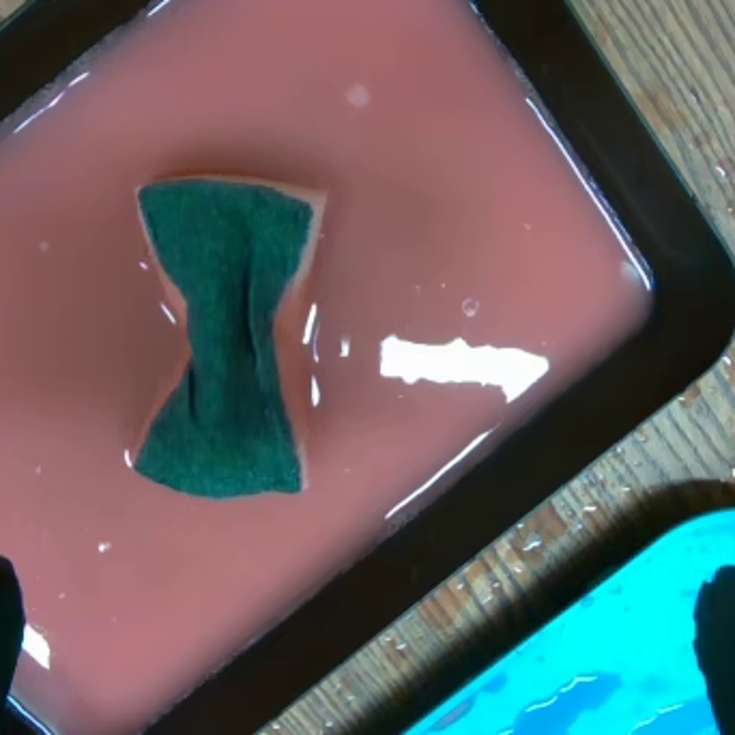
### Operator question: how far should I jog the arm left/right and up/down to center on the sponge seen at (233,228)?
3.3 cm to the left, 1.9 cm up

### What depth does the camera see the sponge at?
Roughly 18.6 cm

